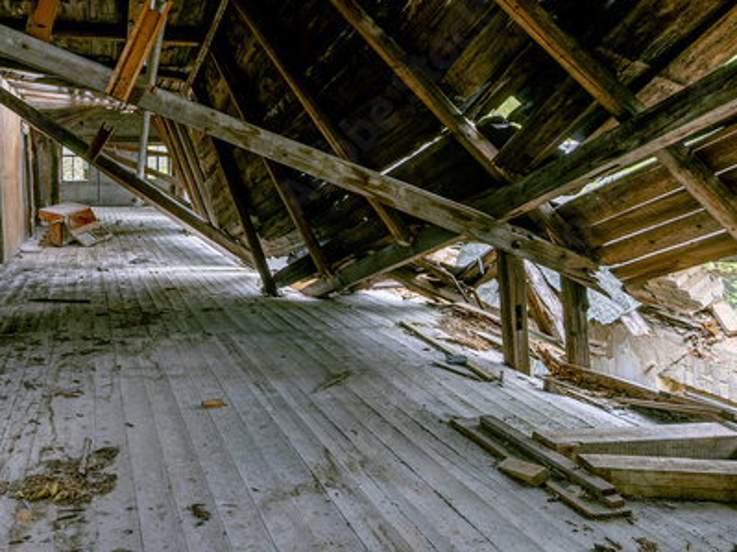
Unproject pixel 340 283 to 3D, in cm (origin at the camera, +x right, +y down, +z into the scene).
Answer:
(-45, 2, 680)

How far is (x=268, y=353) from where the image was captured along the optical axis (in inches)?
205

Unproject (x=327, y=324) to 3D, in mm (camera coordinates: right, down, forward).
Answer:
(-560, 424, 6390)

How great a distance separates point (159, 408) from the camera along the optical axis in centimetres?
376

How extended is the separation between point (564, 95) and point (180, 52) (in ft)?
13.9

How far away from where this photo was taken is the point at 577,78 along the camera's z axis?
3.85 m

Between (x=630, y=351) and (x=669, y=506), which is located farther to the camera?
(x=630, y=351)

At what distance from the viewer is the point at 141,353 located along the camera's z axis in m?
4.87

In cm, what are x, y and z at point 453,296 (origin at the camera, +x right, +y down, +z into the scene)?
(75, 13, 773)

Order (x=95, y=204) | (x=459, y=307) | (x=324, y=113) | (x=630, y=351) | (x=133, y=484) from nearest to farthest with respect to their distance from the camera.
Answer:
(x=133, y=484)
(x=324, y=113)
(x=459, y=307)
(x=630, y=351)
(x=95, y=204)

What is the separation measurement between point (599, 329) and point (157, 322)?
16.5ft

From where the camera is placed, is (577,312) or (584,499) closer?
(584,499)

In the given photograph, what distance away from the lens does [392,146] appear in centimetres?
541

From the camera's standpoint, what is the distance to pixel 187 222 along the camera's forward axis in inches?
279

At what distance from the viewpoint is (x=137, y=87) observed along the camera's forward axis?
3.84m

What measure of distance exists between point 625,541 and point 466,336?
334 centimetres

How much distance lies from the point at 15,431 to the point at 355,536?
6.43ft

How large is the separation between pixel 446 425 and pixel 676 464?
1089 mm

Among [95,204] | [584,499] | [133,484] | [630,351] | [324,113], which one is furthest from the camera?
[95,204]

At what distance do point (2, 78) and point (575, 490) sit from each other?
377 inches

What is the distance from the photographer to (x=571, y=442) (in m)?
3.91

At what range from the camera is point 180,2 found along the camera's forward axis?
5.01 m

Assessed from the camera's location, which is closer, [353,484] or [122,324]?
[353,484]
